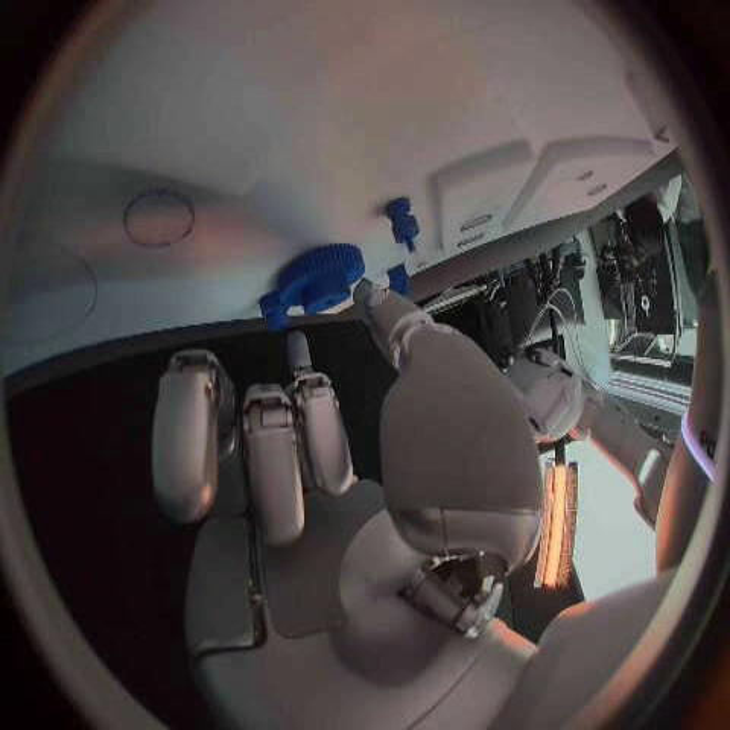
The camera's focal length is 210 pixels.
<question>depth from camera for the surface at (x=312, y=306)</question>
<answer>Approximately 0.13 meters</answer>
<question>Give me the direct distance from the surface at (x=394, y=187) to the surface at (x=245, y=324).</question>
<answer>Approximately 0.18 meters</answer>
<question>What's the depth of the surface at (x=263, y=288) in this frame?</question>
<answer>Approximately 0.13 meters</answer>
